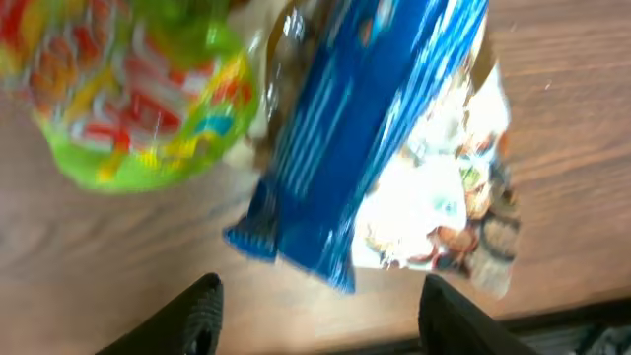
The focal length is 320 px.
the wrapper located at <130, 72> L-R distance from jaws: Left: 0.054 m
the glossy blue packet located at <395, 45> L-R distance from jaws: Right: 0.022 m
forward gap from fingertips along the gripper's pointing direction to the wrapper located at <130, 72>: 0.027 m
remaining end effector advance to the glossy blue packet: 0.024 m
